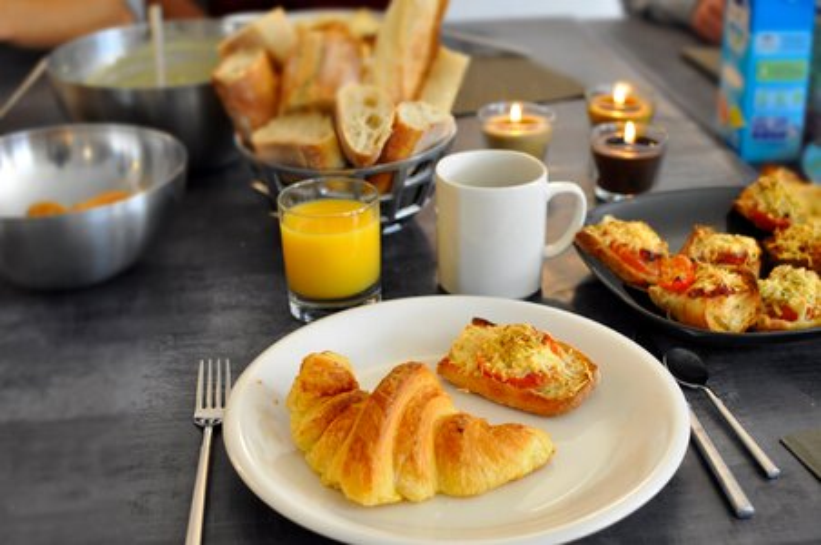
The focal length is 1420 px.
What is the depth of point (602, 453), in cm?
88.9
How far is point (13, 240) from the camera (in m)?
1.068
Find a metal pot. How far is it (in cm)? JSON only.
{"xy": [146, 100], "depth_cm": 128.5}
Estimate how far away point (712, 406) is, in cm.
94.8
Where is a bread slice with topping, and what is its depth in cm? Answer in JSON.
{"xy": [518, 367], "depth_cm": 92.7}
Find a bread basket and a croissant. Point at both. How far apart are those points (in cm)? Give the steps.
Bread basket: at (389, 202), depth ≈ 113.9 cm
Croissant: at (402, 436), depth ≈ 85.6 cm
Gap across the image ≈ 15.6 cm
Depth gap = 113.9 - 85.6 = 28.3 cm
Distance = √(gap across the image² + depth gap²) = √(15.6² + 28.3²) = 32.3 cm
